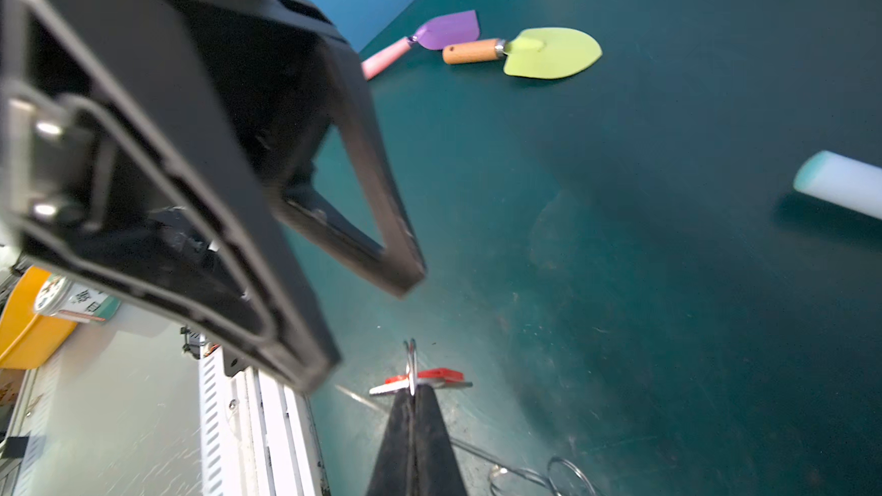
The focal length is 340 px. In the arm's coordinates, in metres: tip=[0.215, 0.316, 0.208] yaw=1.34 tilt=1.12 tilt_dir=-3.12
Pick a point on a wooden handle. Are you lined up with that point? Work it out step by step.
Wooden handle: at (476, 51)
Going straight down, the gripper lands at: (406, 401)
Gap right in the image: about 0.013 m
Gap up in the image: about 0.379 m
Image right, in the arm's axes = (cos(yaw), sin(yaw)) = (cos(1.34), sin(1.34)) = (0.229, 0.973)
Image up, in the arm's axes = (-sin(yaw), cos(yaw)) = (-0.973, 0.229)
Move = gap right * image right + gap up * image up = 0.013 * (0.229, 0.973) + 0.379 * (-0.973, 0.229) = (-0.366, 0.099) m
Target = tip + move = (0.215, 0.316) + (-0.366, 0.099) = (-0.151, 0.415) m
Length of the move = sqrt((-0.366)^2 + 0.099^2) = 0.379 m
Lined up (within 0.02 m)? 0.379 >= 0.02, so no
